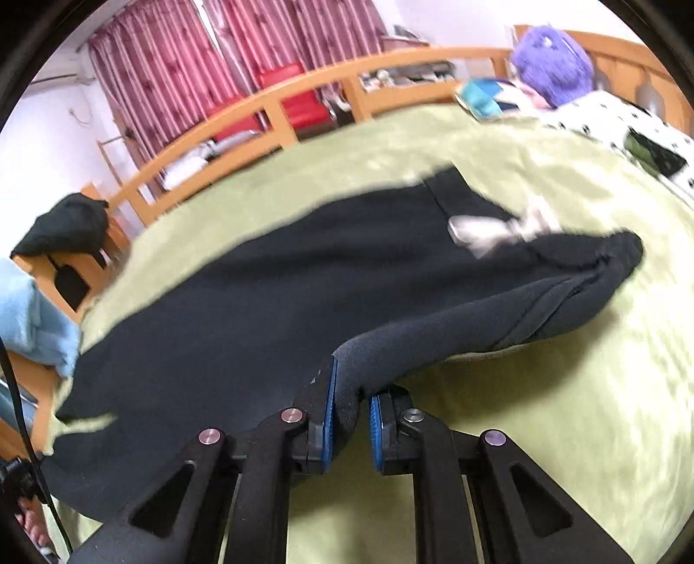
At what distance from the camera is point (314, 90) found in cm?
153.1

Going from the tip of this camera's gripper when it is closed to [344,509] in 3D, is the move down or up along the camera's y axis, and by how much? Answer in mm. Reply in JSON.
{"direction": "down", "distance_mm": 106}

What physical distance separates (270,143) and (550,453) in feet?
3.273

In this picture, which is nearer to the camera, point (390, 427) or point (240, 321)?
point (390, 427)

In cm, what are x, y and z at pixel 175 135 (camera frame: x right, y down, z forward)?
(-146.0, -132.9, 154.9)

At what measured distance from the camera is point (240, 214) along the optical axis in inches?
21.73

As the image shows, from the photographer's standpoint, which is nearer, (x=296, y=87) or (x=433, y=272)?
(x=433, y=272)

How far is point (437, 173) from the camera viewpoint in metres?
0.311

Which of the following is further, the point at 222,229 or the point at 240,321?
the point at 222,229

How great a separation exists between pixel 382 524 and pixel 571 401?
0.154 m

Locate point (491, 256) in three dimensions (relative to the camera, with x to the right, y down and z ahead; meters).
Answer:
(0.118, -0.035, 0.206)

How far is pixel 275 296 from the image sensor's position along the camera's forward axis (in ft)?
0.925

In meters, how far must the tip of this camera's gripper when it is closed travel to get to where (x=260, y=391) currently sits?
0.101

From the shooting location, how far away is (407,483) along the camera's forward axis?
0.466 feet

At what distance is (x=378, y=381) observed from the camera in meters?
0.095

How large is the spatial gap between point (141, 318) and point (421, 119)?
0.885 metres

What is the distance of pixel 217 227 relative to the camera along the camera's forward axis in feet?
1.818

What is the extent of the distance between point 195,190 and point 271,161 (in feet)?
1.080

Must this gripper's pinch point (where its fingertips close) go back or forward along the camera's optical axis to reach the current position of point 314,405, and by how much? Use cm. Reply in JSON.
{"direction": "back", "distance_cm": 4.7}

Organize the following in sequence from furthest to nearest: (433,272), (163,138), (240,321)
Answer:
(163,138) → (240,321) → (433,272)

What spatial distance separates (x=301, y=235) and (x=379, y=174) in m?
0.242

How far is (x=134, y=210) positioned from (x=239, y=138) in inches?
36.67

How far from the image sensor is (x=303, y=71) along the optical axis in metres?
1.431

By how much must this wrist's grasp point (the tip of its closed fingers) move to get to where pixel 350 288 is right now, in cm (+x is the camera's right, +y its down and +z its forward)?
(-0.3, -4.4, 11.9)

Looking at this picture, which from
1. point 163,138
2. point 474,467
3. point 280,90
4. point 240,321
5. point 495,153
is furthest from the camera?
point 163,138

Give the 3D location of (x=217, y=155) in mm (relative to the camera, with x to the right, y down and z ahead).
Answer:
(-896, -931, 1432)

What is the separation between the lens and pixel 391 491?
0.141 metres
